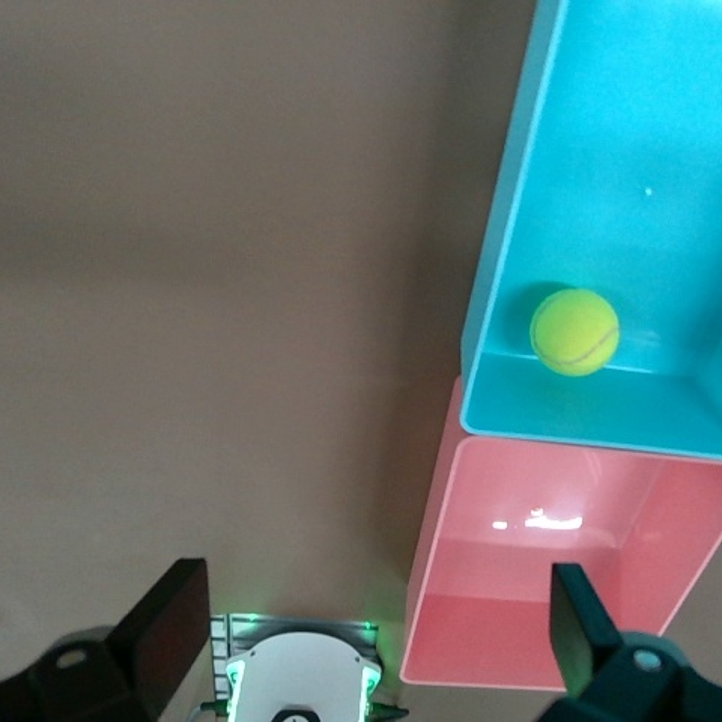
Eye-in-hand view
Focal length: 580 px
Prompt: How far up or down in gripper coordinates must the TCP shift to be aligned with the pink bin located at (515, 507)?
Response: Go 5.3 inches down.

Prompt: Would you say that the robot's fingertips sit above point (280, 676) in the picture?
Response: Yes.

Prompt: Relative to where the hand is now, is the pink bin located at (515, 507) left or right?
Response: Right, that's it.

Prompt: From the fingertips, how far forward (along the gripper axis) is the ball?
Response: 10.5 inches or so.

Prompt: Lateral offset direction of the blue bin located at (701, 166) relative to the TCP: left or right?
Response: I'd say right.

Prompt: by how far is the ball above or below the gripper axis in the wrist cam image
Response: I'd say 2.2 inches up.

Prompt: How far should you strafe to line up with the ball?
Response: Roughly 4.9 inches to the right.

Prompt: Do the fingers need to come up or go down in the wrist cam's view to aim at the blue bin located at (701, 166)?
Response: Up in the wrist-cam view.

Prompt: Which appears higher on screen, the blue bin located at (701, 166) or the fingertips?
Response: In the image, the blue bin located at (701, 166) appears higher than the fingertips.

